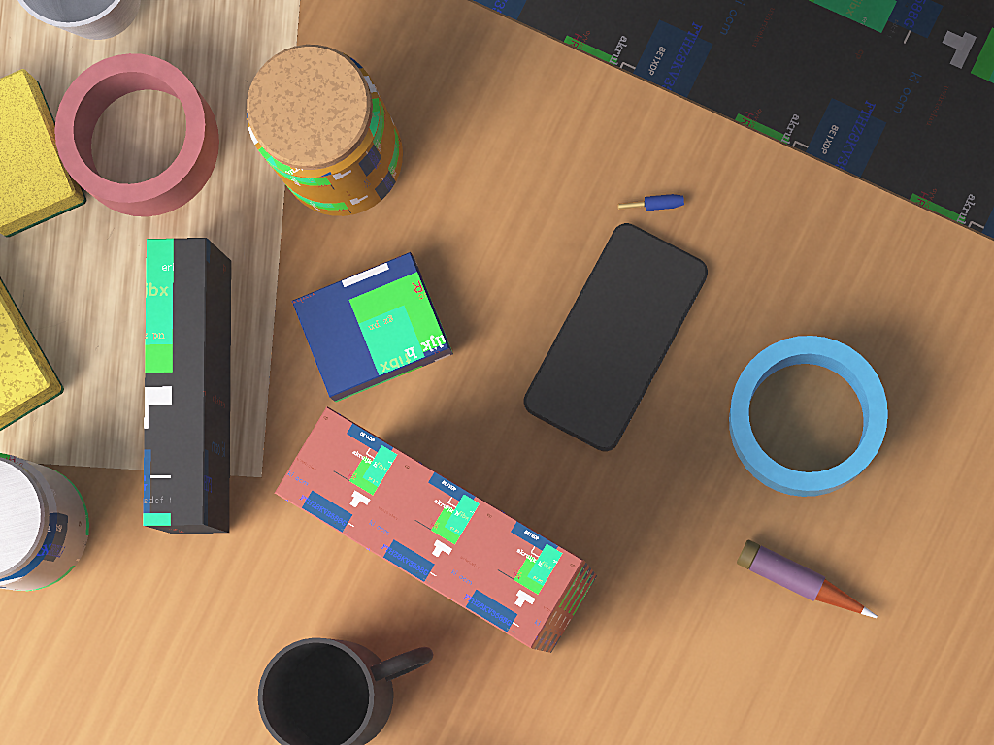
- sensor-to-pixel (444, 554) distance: 1.34 m
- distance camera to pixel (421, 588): 1.55 m
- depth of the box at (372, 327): 1.54 m
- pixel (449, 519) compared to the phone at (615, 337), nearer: pixel (449, 519)
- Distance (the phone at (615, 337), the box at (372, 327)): 0.16 m
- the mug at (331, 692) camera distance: 1.54 m
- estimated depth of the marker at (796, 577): 1.51 m
